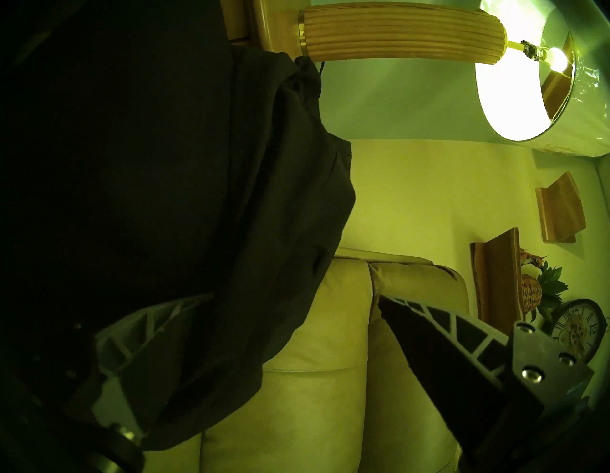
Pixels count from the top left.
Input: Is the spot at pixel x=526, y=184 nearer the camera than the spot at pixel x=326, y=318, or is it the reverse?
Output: the spot at pixel x=326, y=318
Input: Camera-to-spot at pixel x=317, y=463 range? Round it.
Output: approx. 40 centimeters
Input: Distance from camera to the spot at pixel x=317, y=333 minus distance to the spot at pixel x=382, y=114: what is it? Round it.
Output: approx. -62 centimeters
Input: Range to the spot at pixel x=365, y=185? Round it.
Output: approx. 122 centimeters
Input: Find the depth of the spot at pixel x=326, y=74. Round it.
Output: approx. 92 centimeters
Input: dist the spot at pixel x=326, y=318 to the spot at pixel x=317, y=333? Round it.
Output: approx. 4 centimeters
